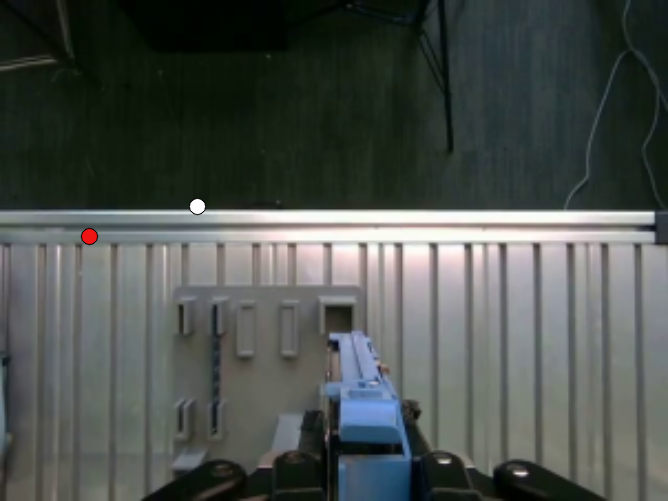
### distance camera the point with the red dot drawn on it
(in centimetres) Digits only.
46

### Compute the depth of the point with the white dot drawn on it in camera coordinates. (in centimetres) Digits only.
127

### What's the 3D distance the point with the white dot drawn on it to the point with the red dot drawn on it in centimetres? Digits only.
84

